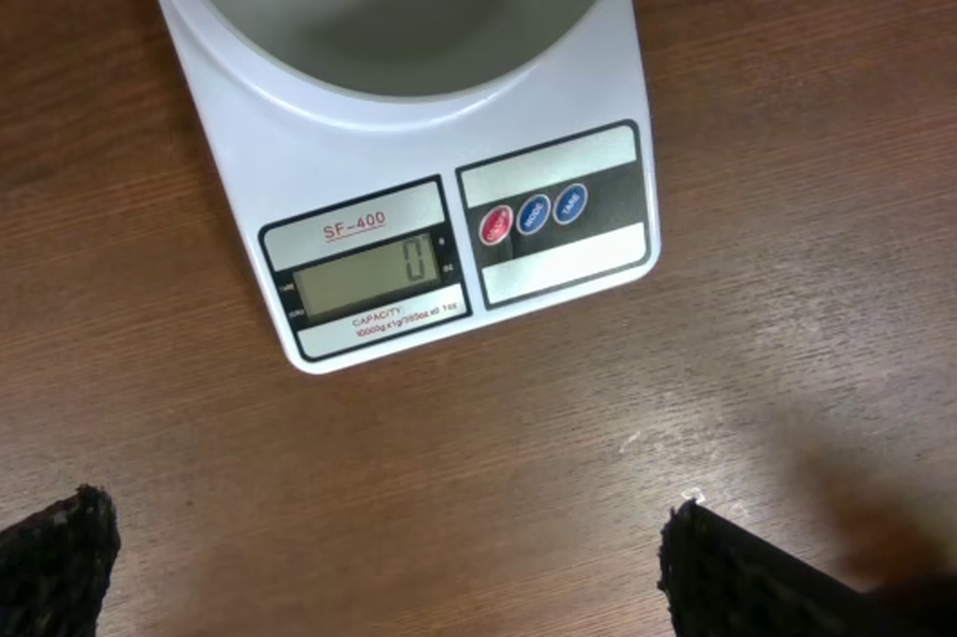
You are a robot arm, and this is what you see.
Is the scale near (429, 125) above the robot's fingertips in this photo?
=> yes
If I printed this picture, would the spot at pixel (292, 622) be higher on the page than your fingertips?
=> no
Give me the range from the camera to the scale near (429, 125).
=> ~7.9 in
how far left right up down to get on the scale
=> right: 0.4 in; up: 1.8 in
